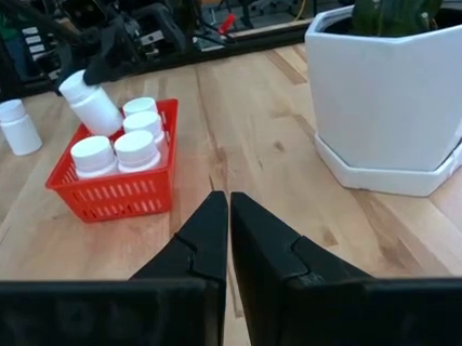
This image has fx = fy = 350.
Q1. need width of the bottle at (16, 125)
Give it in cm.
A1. 4.1cm wide.

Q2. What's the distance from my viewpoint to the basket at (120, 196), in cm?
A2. 31.6cm, roughly.

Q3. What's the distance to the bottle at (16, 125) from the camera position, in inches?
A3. It's about 18.7in away.

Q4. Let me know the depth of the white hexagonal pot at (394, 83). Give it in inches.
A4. Depth: 9.7in.

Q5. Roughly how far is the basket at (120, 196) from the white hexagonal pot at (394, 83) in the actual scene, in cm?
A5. 23.7cm or so.

